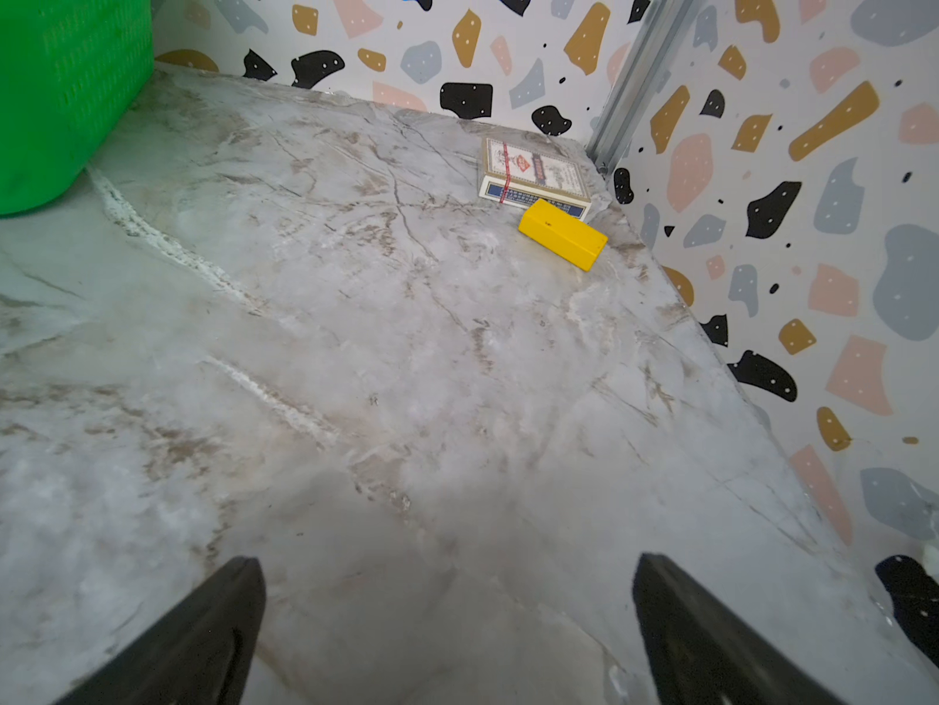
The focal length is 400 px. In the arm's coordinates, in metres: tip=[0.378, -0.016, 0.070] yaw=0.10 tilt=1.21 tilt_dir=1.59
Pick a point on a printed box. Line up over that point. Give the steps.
Printed box: at (533, 175)
Going straight down, the gripper lands at: (420, 622)
Offset right in the image: about 0.067 m
Offset up in the image: about 0.277 m
Image right, in the arm's axes = (cos(yaw), sin(yaw)) = (cos(0.10), sin(0.10)) = (0.995, 0.100)
Image up, in the arm's axes = (-sin(yaw), cos(yaw)) = (-0.100, 0.995)
Move = offset right * image right + offset up * image up = 0.067 * (0.995, 0.100) + 0.277 * (-0.100, 0.995) = (0.039, 0.282) m
New position = tip + move = (0.378, -0.016) + (0.039, 0.282) = (0.417, 0.266) m
Length of the move = sqrt(0.039^2 + 0.282^2) = 0.285 m
Already lined up (within 0.02 m)? 0.285 >= 0.02, so no
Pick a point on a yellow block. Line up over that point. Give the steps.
Yellow block: at (561, 235)
Going straight down, the gripper lands at: (420, 622)
Offset right in the image: about 0.082 m
Offset up in the image: about 0.215 m
Image right, in the arm's axes = (cos(yaw), sin(yaw)) = (cos(0.10), sin(0.10)) = (0.995, 0.100)
Image up, in the arm's axes = (-sin(yaw), cos(yaw)) = (-0.100, 0.995)
Move = offset right * image right + offset up * image up = 0.082 * (0.995, 0.100) + 0.215 * (-0.100, 0.995) = (0.060, 0.222) m
New position = tip + move = (0.378, -0.016) + (0.060, 0.222) = (0.438, 0.206) m
Length of the move = sqrt(0.060^2 + 0.222^2) = 0.230 m
Already lined up (within 0.02 m)? 0.230 >= 0.02, so no
